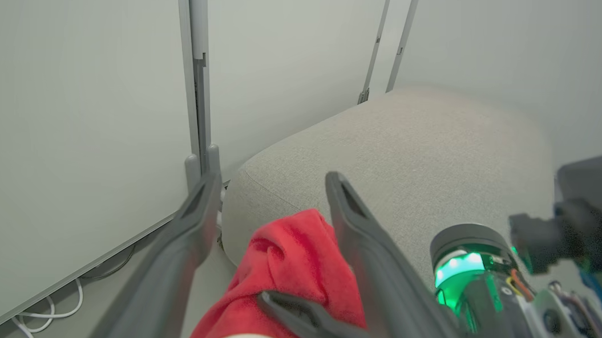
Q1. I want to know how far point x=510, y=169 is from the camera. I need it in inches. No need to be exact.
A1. I'd estimate 24 inches.

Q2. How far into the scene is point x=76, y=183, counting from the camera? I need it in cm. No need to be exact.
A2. Point x=76, y=183 sits about 52 centimeters away.

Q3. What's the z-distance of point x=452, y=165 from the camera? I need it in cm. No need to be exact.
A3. Maybe 58 centimeters.

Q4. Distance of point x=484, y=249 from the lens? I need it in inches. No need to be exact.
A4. I'd say 6 inches.

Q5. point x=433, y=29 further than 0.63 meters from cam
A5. yes

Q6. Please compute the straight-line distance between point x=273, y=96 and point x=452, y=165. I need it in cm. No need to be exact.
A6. About 59 centimeters apart.

